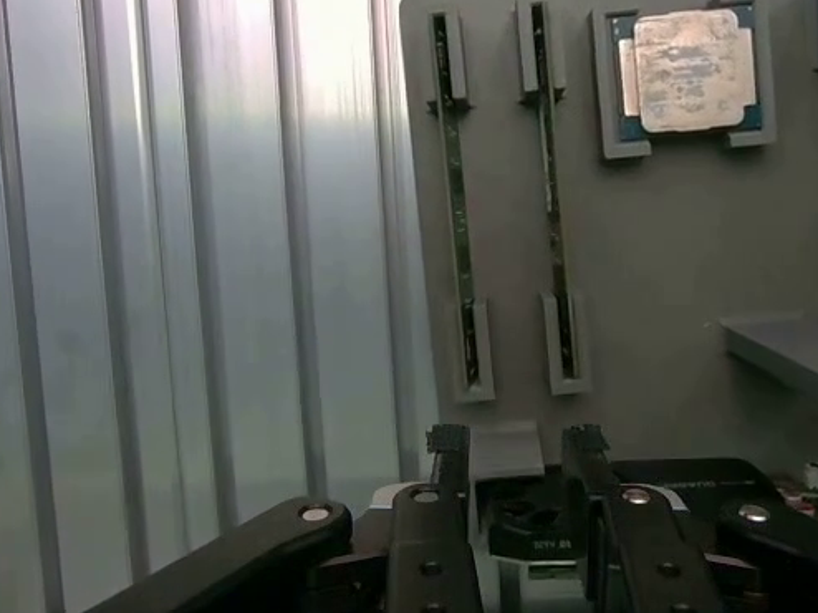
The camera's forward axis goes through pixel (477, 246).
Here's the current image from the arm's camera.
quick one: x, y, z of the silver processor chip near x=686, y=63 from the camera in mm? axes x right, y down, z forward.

77, -67, 239

